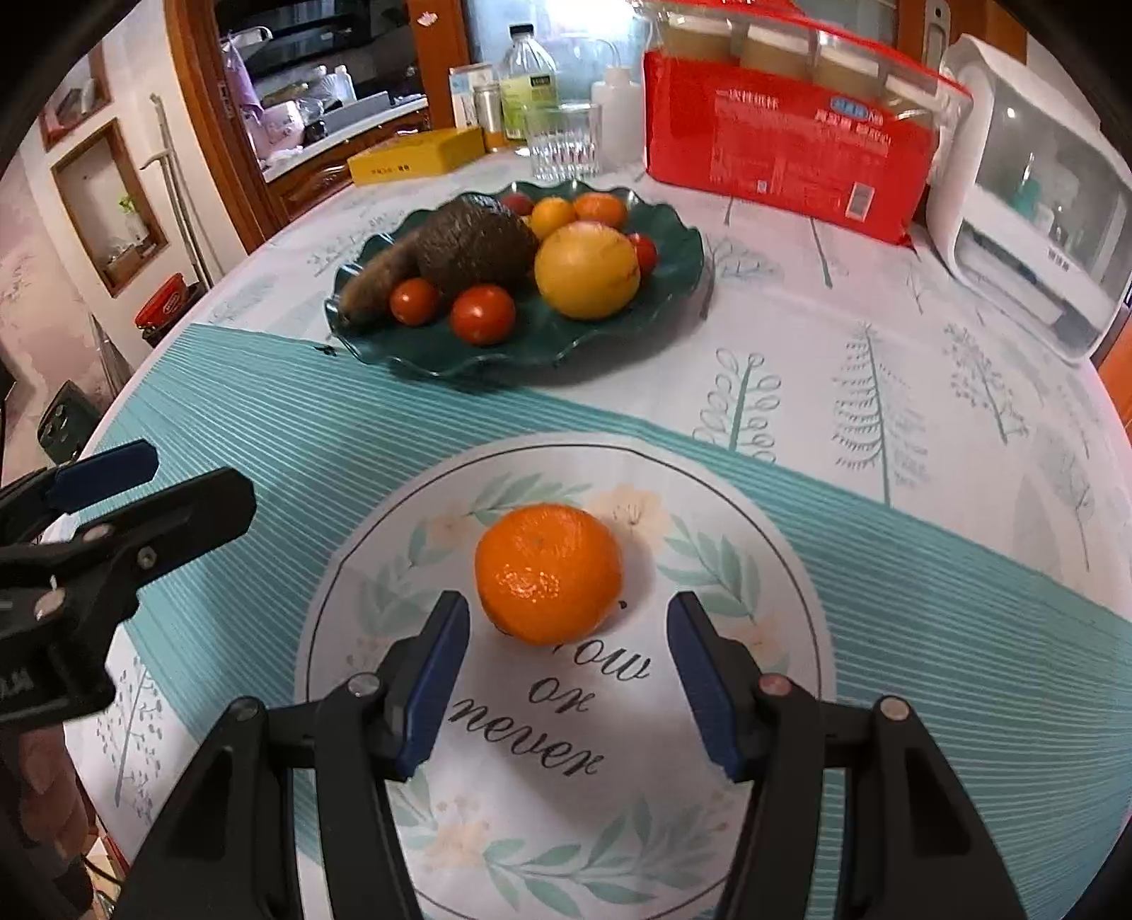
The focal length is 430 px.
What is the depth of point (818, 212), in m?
0.31
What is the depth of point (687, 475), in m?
0.17
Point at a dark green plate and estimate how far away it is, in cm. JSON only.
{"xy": [544, 337], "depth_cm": 21.4}
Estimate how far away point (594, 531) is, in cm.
13.0
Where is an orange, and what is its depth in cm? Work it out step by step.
Position in the image: (548, 563)
Opposite edges: (477, 584), (621, 563)
Apparent size = √((621 - 477)² + (584 - 563)²) = 146 px
Physical size ≈ 4.4 cm
Depth = focal length × physical size / apparent size = 430 × 4.4 / 146 = 13.0 cm
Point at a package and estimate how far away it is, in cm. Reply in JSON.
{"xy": [442, 151], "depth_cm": 40.2}
